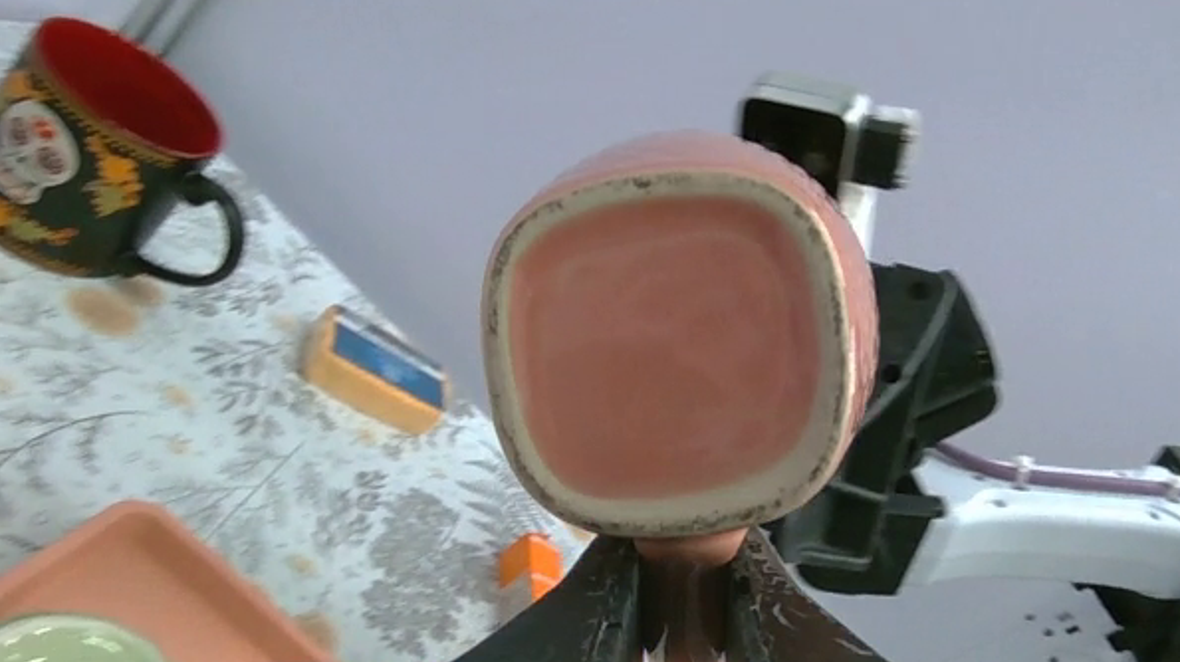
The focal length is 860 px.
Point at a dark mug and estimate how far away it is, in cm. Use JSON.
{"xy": [92, 145], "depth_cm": 46.1}
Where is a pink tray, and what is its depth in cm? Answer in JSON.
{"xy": [125, 571], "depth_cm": 41.2}
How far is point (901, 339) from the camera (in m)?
0.27
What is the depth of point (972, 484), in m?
0.44
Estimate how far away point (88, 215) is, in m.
0.49
